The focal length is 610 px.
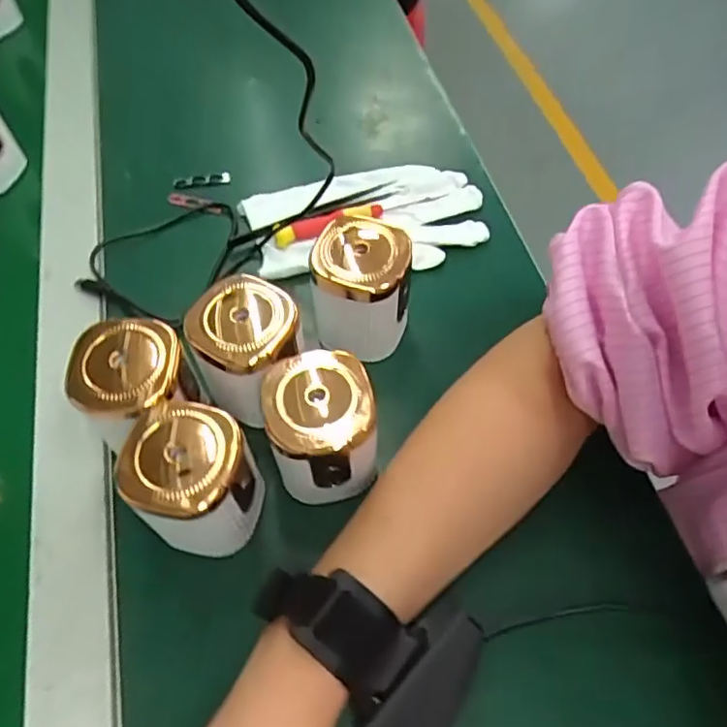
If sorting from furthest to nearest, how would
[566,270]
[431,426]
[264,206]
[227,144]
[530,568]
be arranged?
[227,144]
[264,206]
[530,568]
[431,426]
[566,270]

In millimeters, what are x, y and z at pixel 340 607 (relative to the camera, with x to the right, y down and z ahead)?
(-10, 103, 256)

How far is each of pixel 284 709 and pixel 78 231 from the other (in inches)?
13.62

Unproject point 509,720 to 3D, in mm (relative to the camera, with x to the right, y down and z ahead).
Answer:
(67, 163, 277)

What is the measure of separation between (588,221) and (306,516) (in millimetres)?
210

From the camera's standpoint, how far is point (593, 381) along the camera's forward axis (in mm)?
268

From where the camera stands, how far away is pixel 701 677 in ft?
0.887

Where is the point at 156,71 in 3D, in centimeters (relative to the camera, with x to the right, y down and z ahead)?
(-25.6, -36.1, 75.0)

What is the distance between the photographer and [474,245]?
44.0 cm

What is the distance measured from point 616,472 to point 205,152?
695mm

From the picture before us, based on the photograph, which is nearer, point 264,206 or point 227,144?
point 264,206

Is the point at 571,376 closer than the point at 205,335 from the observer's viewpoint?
Yes

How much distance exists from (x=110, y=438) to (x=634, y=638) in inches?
11.35

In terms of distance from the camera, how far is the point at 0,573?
0.407 metres

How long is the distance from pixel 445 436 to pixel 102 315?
0.830 feet

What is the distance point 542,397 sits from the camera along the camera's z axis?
0.303m

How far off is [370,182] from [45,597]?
0.347 m

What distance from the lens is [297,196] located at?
45.3 cm

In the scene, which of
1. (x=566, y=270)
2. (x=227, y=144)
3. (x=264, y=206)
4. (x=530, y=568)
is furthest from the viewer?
(x=227, y=144)

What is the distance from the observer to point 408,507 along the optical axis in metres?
0.283

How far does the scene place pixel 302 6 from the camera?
0.644 metres

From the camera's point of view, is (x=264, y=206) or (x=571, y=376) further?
(x=264, y=206)

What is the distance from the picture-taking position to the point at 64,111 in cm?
49.1
